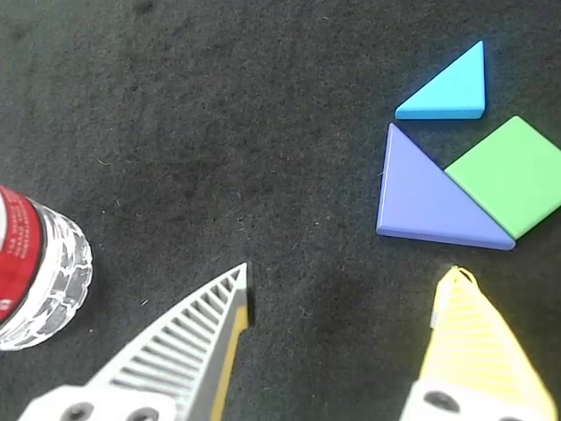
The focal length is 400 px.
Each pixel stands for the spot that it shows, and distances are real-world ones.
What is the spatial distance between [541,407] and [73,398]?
8.7 cm

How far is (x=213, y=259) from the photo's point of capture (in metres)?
0.17

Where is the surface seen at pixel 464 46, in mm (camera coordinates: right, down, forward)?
(85, -71, 177)

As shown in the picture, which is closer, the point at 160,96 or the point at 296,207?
the point at 296,207

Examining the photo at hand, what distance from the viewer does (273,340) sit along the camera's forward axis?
152 mm

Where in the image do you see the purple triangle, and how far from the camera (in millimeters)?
(429,210), 146 millimeters

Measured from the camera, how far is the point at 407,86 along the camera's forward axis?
17.7 centimetres

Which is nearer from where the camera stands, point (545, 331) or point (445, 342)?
point (445, 342)

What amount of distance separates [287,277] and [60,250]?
0.09 metres

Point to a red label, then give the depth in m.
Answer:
(17, 254), 0.134 m

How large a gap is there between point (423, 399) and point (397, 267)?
7.9cm

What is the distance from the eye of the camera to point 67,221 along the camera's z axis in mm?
167

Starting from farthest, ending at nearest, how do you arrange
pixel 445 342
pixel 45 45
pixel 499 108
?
1. pixel 45 45
2. pixel 499 108
3. pixel 445 342

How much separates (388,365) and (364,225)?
5.2 cm

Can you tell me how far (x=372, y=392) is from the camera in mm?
139

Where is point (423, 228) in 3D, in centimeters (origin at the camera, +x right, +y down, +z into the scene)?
(5.5, 0.8, 14.4)

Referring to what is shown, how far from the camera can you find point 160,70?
210 mm

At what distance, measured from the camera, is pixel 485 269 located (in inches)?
5.68

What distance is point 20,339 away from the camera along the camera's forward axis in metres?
0.15
